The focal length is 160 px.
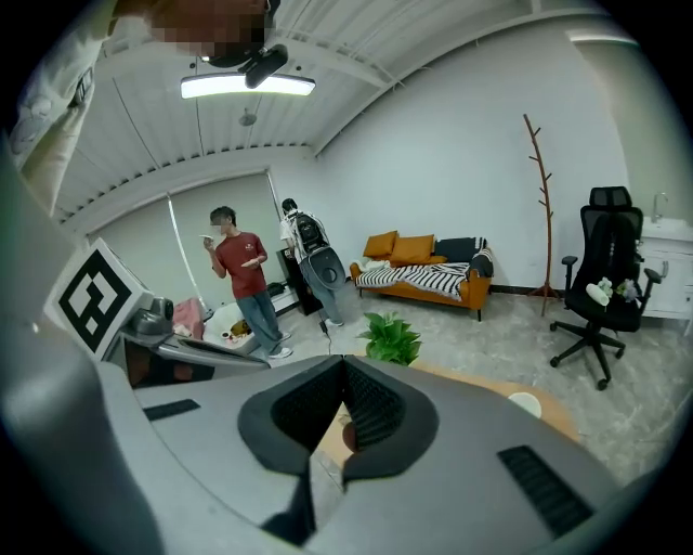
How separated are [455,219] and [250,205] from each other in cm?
302.8

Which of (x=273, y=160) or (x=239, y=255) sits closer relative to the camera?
(x=239, y=255)

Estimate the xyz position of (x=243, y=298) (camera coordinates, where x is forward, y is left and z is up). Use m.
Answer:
(1.445, 1.008, -0.205)

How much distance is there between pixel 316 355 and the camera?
1.533 metres

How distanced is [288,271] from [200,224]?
1.673 m

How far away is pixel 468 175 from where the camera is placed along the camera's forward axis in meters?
1.263

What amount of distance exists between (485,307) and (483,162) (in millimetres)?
1400

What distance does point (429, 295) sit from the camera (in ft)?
4.847

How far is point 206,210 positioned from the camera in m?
2.057

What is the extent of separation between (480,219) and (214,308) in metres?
3.737

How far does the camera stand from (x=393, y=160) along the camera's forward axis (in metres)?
1.807

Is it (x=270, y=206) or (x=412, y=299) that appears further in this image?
(x=270, y=206)

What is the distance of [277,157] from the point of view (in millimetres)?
2420

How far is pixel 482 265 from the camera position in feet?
3.498

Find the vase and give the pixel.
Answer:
[525, 403]

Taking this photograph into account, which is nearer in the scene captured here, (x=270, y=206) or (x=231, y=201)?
(x=231, y=201)

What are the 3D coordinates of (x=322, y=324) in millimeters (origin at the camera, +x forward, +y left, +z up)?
(1927, 296, -566)

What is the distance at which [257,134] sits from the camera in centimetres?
183.8
